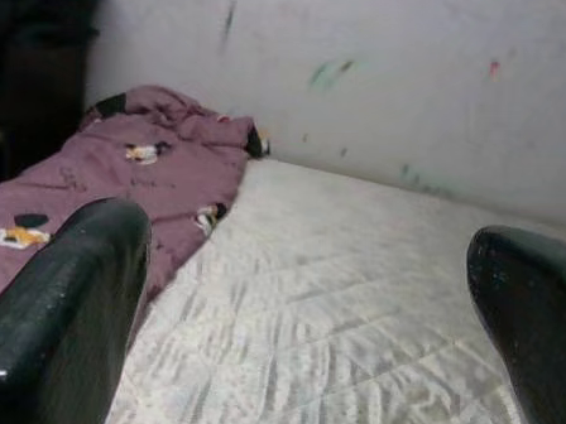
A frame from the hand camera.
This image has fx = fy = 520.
* **real distance the spot at pixel [295, 384] to the spot at pixel [125, 263]:** 63 centimeters
* **real distance the spot at pixel [287, 287] to the spot at pixel [498, 288]:** 81 centimeters
* **real distance the spot at pixel [393, 347] to the spot at pixel [148, 117]:** 97 centimeters
